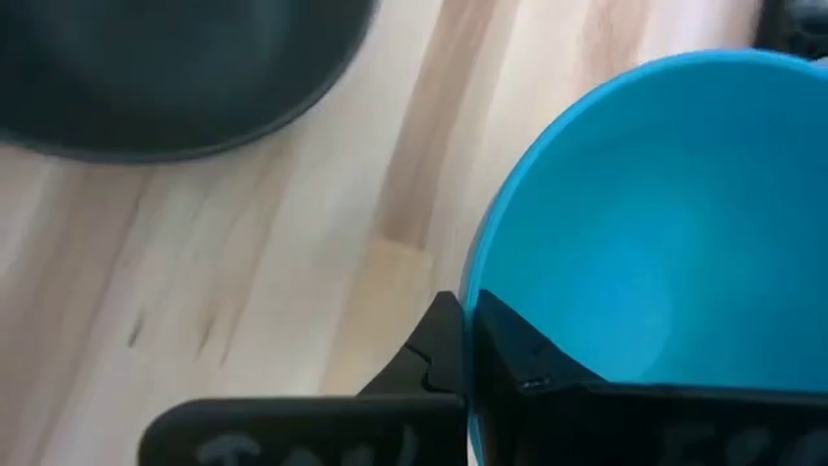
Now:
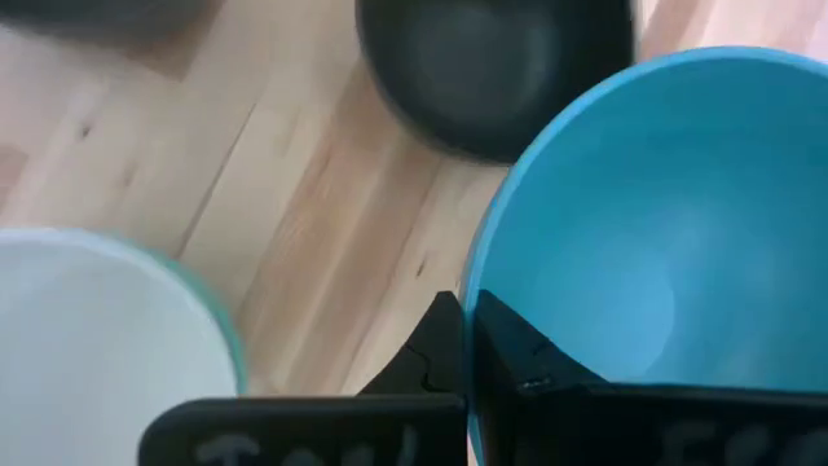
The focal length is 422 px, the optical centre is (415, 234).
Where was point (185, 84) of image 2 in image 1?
out of view
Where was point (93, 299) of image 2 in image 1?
out of view
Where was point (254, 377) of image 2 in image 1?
out of view
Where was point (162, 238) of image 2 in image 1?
out of view
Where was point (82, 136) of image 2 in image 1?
out of view
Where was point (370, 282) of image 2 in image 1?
[33, 378]
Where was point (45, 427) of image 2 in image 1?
out of view
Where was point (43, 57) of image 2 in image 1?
out of view
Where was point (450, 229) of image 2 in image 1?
[177, 272]
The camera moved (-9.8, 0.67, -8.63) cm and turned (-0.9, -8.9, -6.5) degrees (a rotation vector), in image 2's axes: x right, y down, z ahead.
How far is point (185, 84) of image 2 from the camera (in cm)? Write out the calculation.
Same point in image 1: out of view, so can't triangulate
Depth ~ 25.0 cm
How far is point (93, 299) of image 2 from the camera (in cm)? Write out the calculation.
Same point in image 1: out of view, so can't triangulate
Depth ~ 23.7 cm
